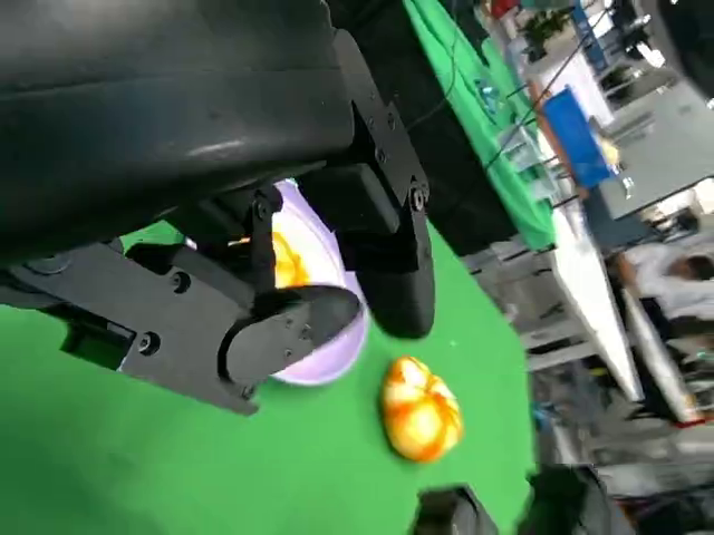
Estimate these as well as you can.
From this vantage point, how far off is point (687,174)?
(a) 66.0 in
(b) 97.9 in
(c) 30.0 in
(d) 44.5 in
(d) 44.5 in
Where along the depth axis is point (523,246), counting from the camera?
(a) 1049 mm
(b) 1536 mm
(a) 1049 mm
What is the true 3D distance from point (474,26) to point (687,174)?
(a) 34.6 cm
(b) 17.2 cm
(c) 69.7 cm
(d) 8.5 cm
(c) 69.7 cm
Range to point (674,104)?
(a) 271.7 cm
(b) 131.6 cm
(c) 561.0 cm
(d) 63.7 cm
(b) 131.6 cm
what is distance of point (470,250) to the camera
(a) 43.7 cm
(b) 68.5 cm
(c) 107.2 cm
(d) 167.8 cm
(c) 107.2 cm
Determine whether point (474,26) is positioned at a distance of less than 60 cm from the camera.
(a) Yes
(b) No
(b) No
